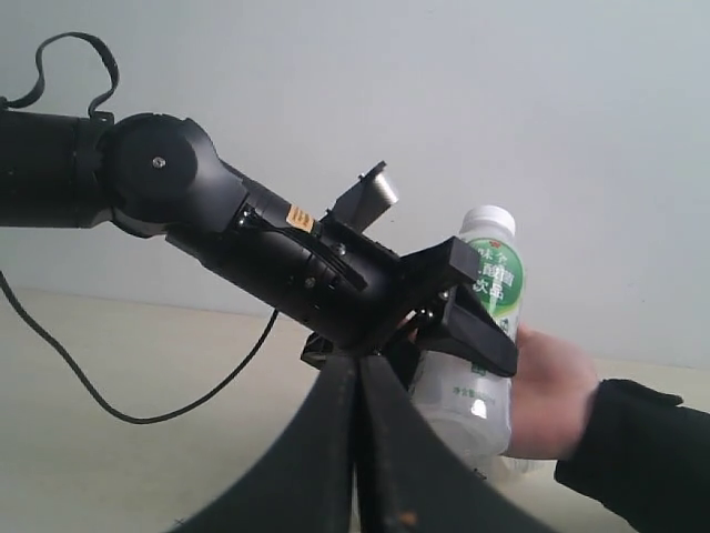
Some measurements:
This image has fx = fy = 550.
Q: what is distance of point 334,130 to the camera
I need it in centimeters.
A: The camera is 67.3 centimeters from point 334,130.
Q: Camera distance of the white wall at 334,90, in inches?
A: Depth: 25.9 inches.
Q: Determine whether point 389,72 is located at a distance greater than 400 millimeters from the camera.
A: yep
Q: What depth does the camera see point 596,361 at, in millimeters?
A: Estimated at 640 millimeters.
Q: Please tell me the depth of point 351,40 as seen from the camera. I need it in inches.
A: I'd say 24.9 inches.
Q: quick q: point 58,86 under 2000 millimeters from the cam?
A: yep
